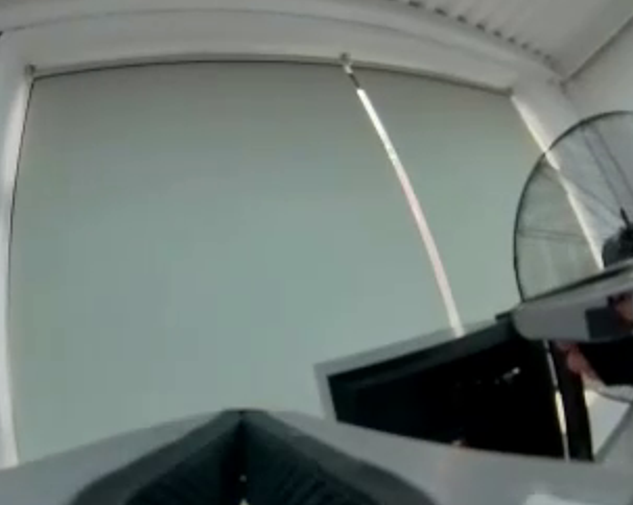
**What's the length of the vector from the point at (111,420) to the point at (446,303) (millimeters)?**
1372mm

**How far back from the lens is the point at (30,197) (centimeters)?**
84.5cm

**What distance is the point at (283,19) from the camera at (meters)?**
1.478m

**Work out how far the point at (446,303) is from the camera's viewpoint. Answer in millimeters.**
1395mm

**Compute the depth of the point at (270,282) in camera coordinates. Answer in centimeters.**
111.5cm

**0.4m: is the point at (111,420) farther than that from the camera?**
yes

